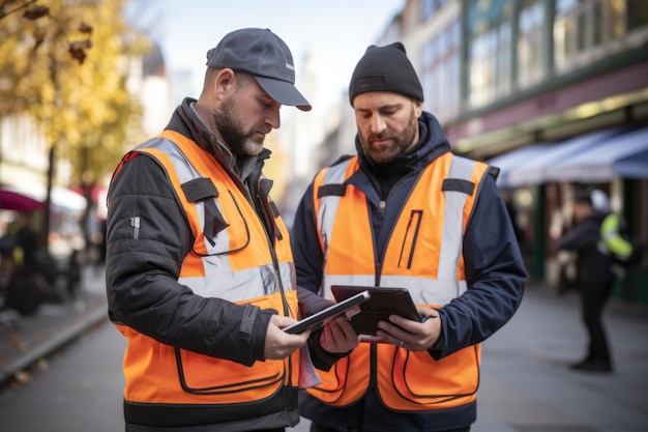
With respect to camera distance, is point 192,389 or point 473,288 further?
point 473,288

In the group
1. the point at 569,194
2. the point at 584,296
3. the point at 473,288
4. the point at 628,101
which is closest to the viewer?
the point at 473,288

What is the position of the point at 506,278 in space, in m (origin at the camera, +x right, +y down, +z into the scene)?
(0.66, 0.22, 3.03)

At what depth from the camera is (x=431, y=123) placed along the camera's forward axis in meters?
3.43

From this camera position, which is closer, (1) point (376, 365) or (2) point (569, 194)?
(1) point (376, 365)

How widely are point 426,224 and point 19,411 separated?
5402 mm

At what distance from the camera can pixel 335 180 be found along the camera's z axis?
341cm

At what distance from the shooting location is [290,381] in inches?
102

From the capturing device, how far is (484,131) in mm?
25469

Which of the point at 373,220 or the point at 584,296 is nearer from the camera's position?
the point at 373,220

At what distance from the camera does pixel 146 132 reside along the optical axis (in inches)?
1197

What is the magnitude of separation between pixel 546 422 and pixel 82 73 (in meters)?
11.2

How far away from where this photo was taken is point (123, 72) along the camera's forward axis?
2344 cm

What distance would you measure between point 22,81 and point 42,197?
1410cm

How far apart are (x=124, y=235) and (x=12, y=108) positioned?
13842 millimetres

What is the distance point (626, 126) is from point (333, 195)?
14.8 meters

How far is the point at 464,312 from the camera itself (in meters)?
2.88

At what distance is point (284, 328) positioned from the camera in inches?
92.6

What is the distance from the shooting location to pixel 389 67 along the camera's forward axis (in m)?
3.26

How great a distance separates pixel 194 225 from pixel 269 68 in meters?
0.55

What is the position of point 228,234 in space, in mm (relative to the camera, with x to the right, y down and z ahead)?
(-273, 53, 2395)

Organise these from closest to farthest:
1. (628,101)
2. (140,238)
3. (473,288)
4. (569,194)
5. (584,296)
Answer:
(140,238) < (473,288) < (584,296) < (628,101) < (569,194)

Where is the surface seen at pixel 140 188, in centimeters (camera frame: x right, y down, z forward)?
(-50, -8, 230)
